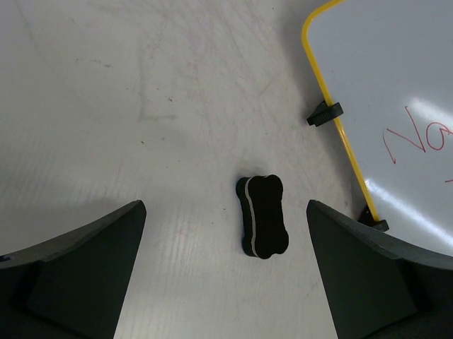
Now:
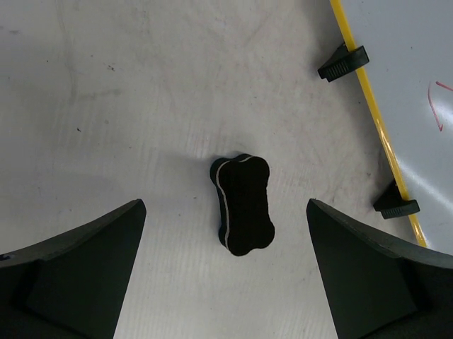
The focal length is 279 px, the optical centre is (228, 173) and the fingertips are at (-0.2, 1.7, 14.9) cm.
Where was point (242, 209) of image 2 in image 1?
[264, 216]
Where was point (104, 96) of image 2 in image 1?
[163, 119]
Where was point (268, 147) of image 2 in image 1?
[276, 173]
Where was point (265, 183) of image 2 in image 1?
[280, 196]
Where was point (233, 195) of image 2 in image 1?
[259, 204]
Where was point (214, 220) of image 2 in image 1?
[238, 231]
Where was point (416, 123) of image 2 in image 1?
[378, 157]
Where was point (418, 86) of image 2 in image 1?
[376, 131]
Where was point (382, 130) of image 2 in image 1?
[354, 163]
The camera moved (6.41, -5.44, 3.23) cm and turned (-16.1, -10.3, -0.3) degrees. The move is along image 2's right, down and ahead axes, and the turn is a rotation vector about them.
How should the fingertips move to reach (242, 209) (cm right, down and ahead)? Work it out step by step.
Match in image 1: (264, 216)
Lens distortion: small
Without the rotation = (264, 216) rotated by (16.1, 10.3, 0.3) degrees = (317, 137)
Shift in x = 317 - 242 = 75 px
Pixels from centre = 317 - 228 = 89 px
Depth = (focal length * move right - pixels from centre * move ahead) / shift = (279 * 6.41 - 89 * 3.23) / 75 = (1788.39 - 287.47) / 75 = 1500.92 / 75 = 20.0 cm
Right of the camera = (x - centre x) * depth / focal length = (242 - 228) * 20.0 / 279 = 1.0 cm
Down from the camera = (y - centre y) * depth / focal length = (209 - 173) * 20.0 / 279 = 2.6 cm
From the fingertips = (right, down, depth) - fingertips = (1.0, 2.6, 20.0) - (-0.2, 1.7, 14.9) = (1.2, 0.9, 5.1) cm
Between the fingers? no
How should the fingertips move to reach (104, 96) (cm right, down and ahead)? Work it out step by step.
Match in image 1: (163, 119)
Lens distortion: small
Without the rotation = (163, 119) rotated by (16.1, 10.3, 0.3) degrees = (211, 33)
Shift in x = 211 - 104 = 107 px
Pixels from centre = 211 - 228 = -17 px
Depth = (focal length * move right - pixels from centre * move ahead) / shift = (279 * 6.41 - (-17) * 3.23) / 107 = (1788.39 - (-54.91)) / 107 = 1843.3 / 107 = 17.2 cm
Right of the camera = (x - centre x) * depth / focal length = (104 - 228) * 17.2 / 279 = -7.6 cm
Down from the camera = (y - centre y) * depth / focal length = (96 - 173) * 17.2 / 279 = -4.7 cm
From the fingertips = (right, down, depth) - fingertips = (-7.6, -4.7, 17.2) - (-0.2, 1.7, 14.9) = (-7.4, -6.4, 2.3) cm
Between the fingers? no
